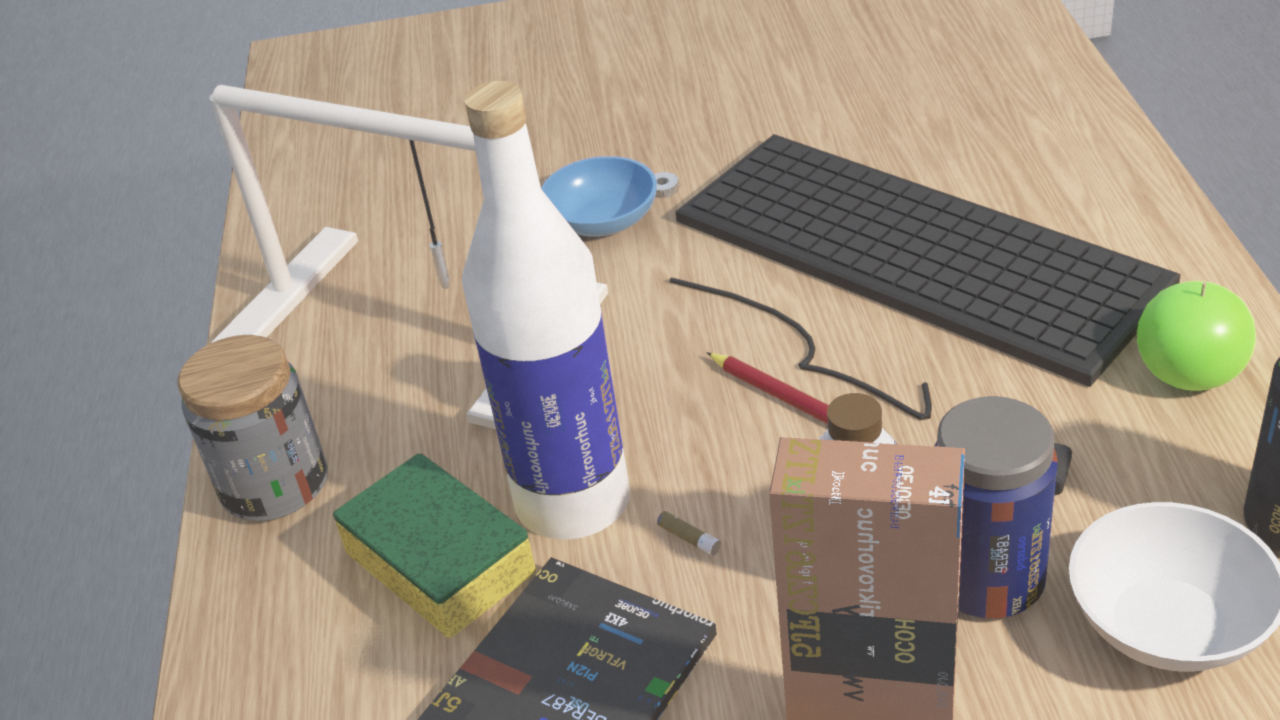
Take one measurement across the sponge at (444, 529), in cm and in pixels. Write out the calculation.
Actual span: about 7.8 cm
Edges: (392, 591), (475, 493)
Apparent span = sqrt((475 - 392)^2 + (591 - 493)^2) = 128 px
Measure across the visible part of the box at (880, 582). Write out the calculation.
Actual span: about 8.6 cm
Edges: (776, 578), (958, 585)
Apparent span = sqrt((958 - 776)^2 + (585 - 578)^2) = 182 px
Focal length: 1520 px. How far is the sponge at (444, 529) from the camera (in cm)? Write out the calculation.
Depth = focal length * actual span / apparent span = 1520 * 7.8 / 128 = 92.6 cm
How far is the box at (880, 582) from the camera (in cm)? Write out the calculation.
Depth = focal length * actual span / apparent span = 1520 * 8.6 / 182 = 71.8 cm
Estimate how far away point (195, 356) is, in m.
0.972
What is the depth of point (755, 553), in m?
0.935
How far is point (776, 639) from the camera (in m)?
0.883
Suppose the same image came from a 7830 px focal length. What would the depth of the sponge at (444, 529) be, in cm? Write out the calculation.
Depth = focal length * actual span / apparent span = 7830 * 7.8 / 128 = 477.1 cm
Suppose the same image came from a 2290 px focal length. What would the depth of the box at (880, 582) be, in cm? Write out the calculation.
Depth = focal length * actual span / apparent span = 2290 * 8.6 / 182 = 108.2 cm
